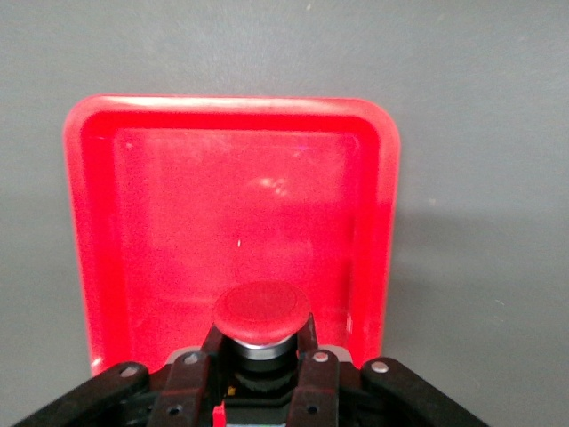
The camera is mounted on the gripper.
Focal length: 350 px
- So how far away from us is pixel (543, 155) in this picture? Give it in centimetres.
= 28.8
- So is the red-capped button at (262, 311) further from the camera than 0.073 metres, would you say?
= Yes
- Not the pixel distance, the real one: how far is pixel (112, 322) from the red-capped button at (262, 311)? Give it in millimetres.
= 253
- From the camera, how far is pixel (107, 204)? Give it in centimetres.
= 30.8
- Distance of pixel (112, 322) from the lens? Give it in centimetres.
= 32.6
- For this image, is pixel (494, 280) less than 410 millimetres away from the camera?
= Yes
